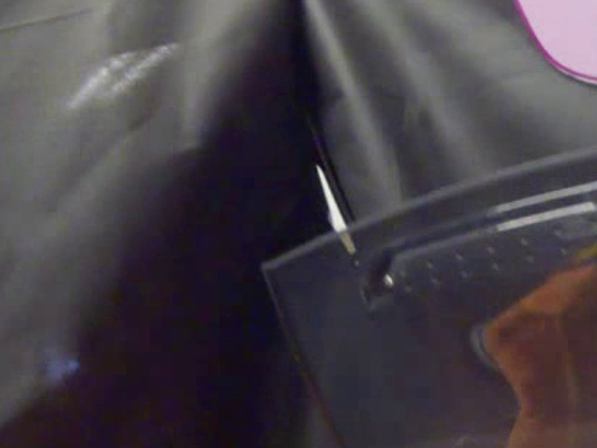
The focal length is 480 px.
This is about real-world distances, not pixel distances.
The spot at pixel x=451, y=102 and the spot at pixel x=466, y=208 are 325 millimeters apart.
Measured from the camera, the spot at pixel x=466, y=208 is 231 millimeters away.
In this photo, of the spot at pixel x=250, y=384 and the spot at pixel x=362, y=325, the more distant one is the spot at pixel x=250, y=384.
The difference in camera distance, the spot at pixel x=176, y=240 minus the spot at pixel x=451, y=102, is -135 millimeters.
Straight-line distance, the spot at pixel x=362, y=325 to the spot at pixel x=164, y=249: 177 millimeters.
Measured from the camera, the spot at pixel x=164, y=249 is 365 millimeters away.
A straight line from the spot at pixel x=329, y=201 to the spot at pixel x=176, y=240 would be 225 millimeters long.
